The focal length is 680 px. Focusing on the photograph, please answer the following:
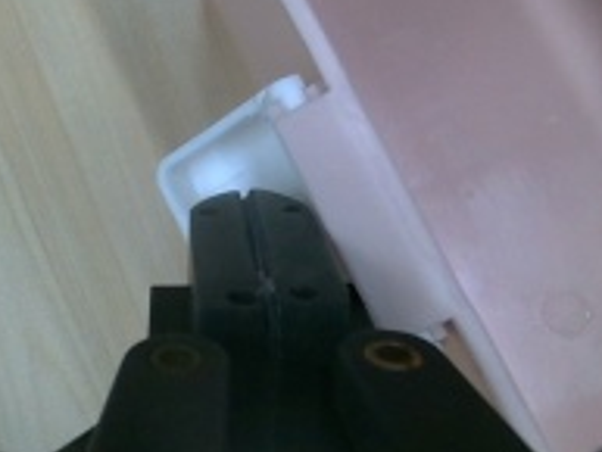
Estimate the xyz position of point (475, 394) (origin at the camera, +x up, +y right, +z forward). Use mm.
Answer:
(-16, 16, 70)

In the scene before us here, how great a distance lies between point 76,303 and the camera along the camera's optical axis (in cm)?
21.2

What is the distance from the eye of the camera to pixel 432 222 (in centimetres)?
21.4

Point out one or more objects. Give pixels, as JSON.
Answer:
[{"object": "white latch", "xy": [235, 166]}]

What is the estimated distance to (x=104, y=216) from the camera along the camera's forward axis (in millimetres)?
214

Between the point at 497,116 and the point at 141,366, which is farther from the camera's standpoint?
the point at 497,116

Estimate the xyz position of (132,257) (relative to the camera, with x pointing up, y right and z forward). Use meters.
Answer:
(-0.010, -0.054, 0.214)

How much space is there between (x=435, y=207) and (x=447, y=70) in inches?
1.66

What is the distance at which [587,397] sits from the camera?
0.704ft

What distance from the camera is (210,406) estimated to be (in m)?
0.065

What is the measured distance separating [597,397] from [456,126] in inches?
3.50

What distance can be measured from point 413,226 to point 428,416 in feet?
0.106

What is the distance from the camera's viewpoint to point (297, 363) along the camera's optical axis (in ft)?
0.267

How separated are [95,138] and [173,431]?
17.1 centimetres

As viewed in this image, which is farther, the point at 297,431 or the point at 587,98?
the point at 587,98

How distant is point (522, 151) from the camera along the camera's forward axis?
0.216 m

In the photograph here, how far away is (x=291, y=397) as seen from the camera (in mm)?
81
